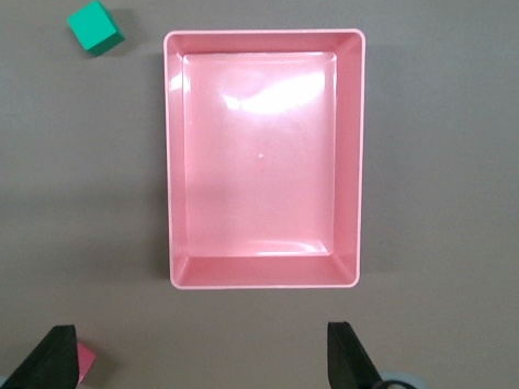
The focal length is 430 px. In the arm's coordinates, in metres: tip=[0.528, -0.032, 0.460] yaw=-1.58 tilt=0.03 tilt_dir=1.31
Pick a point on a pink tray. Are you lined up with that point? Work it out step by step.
Pink tray: at (264, 39)
Where the gripper would land: (230, 181)
Gap right in the picture ~ 0.046 m
Gap up in the picture ~ 0.190 m
Picture right, in the arm's axes = (cos(yaw), sin(yaw)) = (cos(-1.58), sin(-1.58)) = (-0.009, -1.000)
Picture up, in the arm's axes = (-sin(yaw), cos(yaw)) = (1.000, -0.009)
Move = gap right * picture right + gap up * picture up = 0.046 * (-0.009, -1.000) + 0.190 * (1.000, -0.009) = (0.190, -0.048) m
Target = tip + move = (0.528, -0.032) + (0.190, -0.048) = (0.718, -0.080) m
Distance to move = sqrt(0.190**2 + (-0.048)**2) = 0.196 m
Lined up (within 0.02 m)? 0.196 >= 0.02, so no
